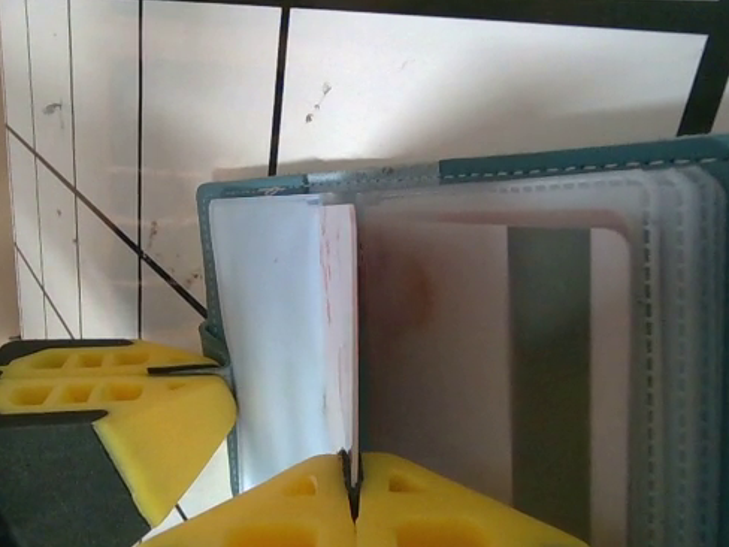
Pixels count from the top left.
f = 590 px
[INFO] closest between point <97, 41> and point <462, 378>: Point <462, 378>.
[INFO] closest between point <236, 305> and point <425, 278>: Point <425, 278>.
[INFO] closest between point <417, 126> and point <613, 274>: Point <613, 274>.
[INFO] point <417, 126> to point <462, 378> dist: 4.8 centimeters.
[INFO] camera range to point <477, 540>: 6.9 centimeters.
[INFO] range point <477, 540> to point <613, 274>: 3.9 centimeters.
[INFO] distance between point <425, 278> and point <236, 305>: 7.4 centimeters.
